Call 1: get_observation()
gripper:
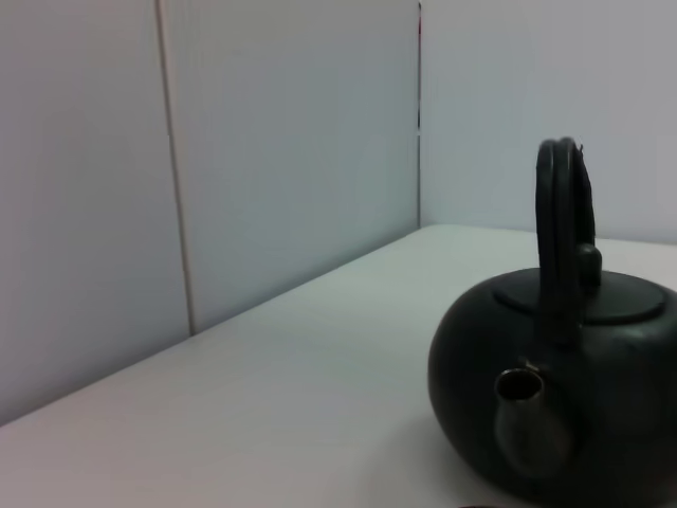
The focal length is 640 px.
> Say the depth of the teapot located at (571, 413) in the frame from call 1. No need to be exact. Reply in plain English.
The camera's distance to the teapot located at (571, 413) in the frame from call 1 comes out to 24 cm.
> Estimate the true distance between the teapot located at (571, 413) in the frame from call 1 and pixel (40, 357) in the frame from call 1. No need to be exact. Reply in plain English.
The direct distance between the teapot located at (571, 413) in the frame from call 1 and pixel (40, 357) in the frame from call 1 works out to 31 cm.
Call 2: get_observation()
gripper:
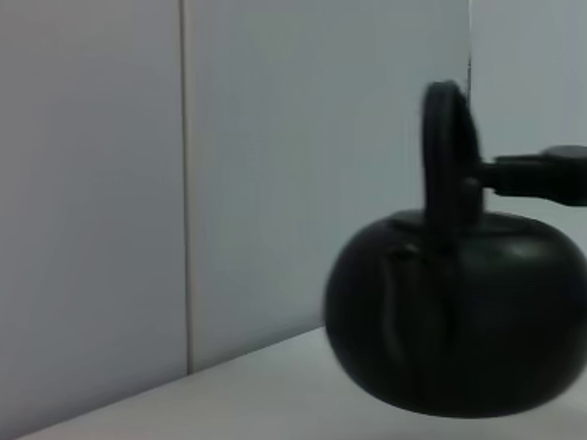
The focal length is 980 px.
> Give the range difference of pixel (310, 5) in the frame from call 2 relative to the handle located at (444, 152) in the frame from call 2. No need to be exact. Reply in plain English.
The depth of pixel (310, 5) in the frame from call 2 exceeds that of the handle located at (444, 152) in the frame from call 2 by 34 cm.
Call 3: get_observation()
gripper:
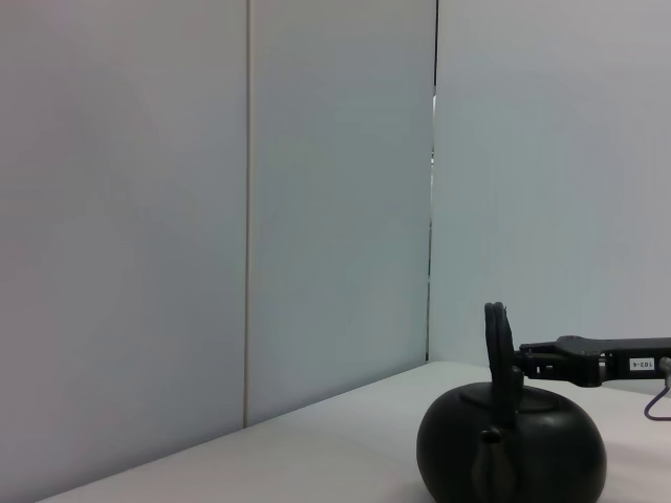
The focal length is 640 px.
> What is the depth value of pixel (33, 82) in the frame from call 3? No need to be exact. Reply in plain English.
The camera is separated from pixel (33, 82) in the frame from call 3 by 47 cm.
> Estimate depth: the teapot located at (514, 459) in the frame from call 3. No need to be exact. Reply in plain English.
The z-distance from the camera to the teapot located at (514, 459) in the frame from call 3 is 41 cm.
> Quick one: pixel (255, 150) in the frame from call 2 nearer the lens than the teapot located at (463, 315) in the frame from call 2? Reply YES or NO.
NO
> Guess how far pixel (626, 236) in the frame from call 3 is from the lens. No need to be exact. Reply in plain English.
The camera is separated from pixel (626, 236) in the frame from call 3 by 82 cm.
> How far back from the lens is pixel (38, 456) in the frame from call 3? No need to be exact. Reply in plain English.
Relative to the camera, pixel (38, 456) in the frame from call 3 sits at a depth of 49 cm.
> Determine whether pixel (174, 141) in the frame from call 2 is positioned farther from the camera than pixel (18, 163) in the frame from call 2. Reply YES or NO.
YES
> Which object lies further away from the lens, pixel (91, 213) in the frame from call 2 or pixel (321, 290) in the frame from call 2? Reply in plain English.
Between pixel (321, 290) in the frame from call 2 and pixel (91, 213) in the frame from call 2, the one that lies farther from the camera is pixel (321, 290) in the frame from call 2.
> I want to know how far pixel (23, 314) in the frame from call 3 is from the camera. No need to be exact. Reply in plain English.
The camera is separated from pixel (23, 314) in the frame from call 3 by 47 cm.
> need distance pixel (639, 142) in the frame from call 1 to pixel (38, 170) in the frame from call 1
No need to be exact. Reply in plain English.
Taking depth into account, pixel (639, 142) in the frame from call 1 and pixel (38, 170) in the frame from call 1 are 57 cm apart.
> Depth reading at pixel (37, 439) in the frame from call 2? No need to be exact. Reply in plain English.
Judging by eye, pixel (37, 439) in the frame from call 2 is 56 cm from the camera.
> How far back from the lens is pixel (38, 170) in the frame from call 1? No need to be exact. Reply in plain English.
Looking through the camera, pixel (38, 170) in the frame from call 1 is about 38 cm away.
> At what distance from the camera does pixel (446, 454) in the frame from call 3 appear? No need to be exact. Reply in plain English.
The distance from the camera to pixel (446, 454) in the frame from call 3 is 43 cm.
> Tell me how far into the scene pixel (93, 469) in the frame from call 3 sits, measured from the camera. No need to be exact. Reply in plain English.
Along the camera's viewing axis, pixel (93, 469) in the frame from call 3 is 53 cm out.
